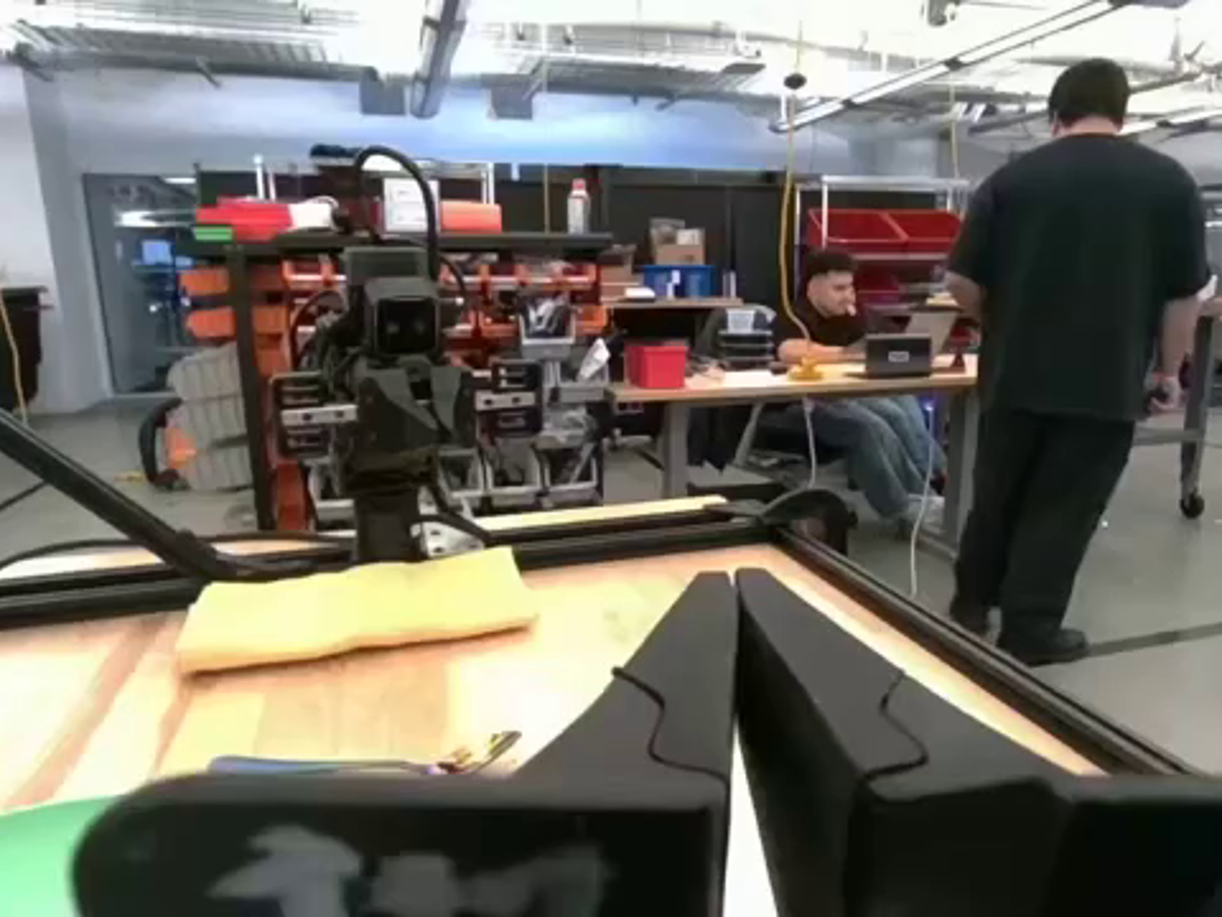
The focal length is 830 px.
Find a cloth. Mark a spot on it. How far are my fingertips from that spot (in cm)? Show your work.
Where the fingertips would meet: pixel (728, 603), depth ≈ 10.9 cm
Cloth: pixel (319, 615), depth ≈ 60.7 cm
Forward = object depth − fingertip depth = 60.7 − 10.9 = 49.8 cm
Right of the fingertips ≈ -25.3 cm
Down from the fingertips ≈ 9.4 cm
Distance = √(forward² + right² + down²) = √(49.8² + (-25.3)² + 9.4²) = 56.6 cm
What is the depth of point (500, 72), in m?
5.068
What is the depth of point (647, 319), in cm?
416.1
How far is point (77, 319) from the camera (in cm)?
501.4
